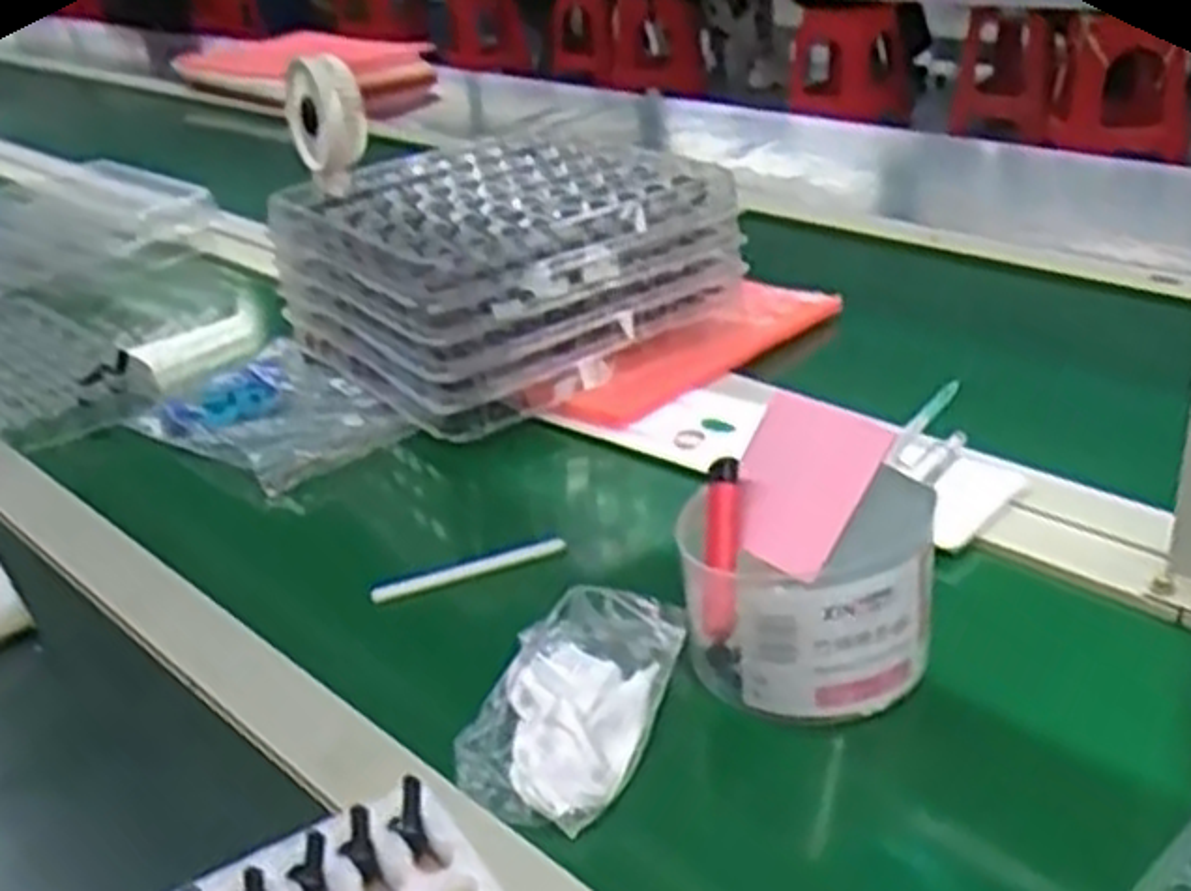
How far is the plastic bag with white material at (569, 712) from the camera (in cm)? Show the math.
Edge pixels: (643, 595), (504, 822)
Actual size ≈ 11.7 cm
Size in the image = sqrt((643 - 504)^2 + (822 - 595)^2) = 266 px
Focal length ≈ 1260 px
Distance = focal length * actual size / size in the image = 1260 * 11.7 / 266 = 55.4 cm
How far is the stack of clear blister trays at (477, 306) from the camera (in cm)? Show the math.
Edge pixels: (293, 330), (741, 229)
Actual size ≈ 34.0 cm
Size in the image = sqrt((741 - 293)^2 + (330 - 229)^2) = 459 px
Distance = focal length * actual size / size in the image = 1260 * 34.0 / 459 = 93.3 cm
